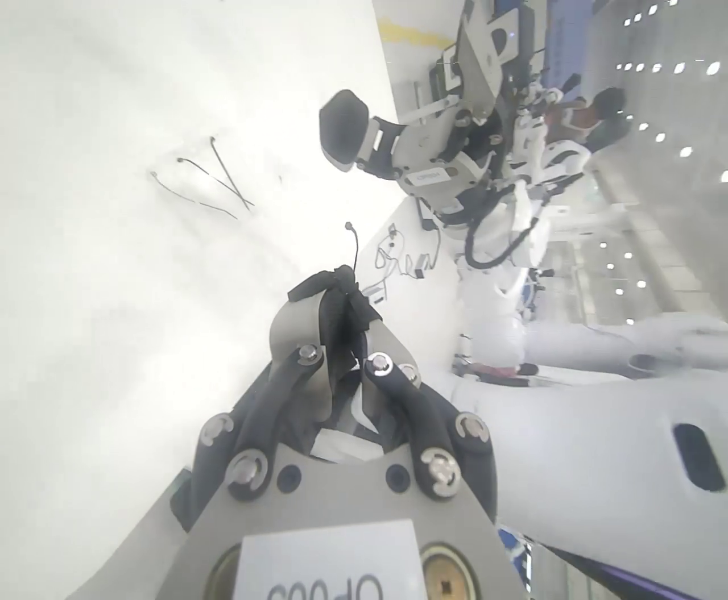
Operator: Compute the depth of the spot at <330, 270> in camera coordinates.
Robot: The camera is 19.9 inches from the spot at <330, 270>.
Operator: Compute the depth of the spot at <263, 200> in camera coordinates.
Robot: The camera is 14.7 inches from the spot at <263, 200>.
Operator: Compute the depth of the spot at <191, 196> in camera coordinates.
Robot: The camera is 11.6 inches from the spot at <191, 196>.
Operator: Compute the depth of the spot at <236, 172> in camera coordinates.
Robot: The camera is 13.3 inches from the spot at <236, 172>.
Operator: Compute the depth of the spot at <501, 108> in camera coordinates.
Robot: The camera is 6.4 inches from the spot at <501, 108>.
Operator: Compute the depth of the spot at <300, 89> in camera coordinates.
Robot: The camera is 16.8 inches from the spot at <300, 89>.
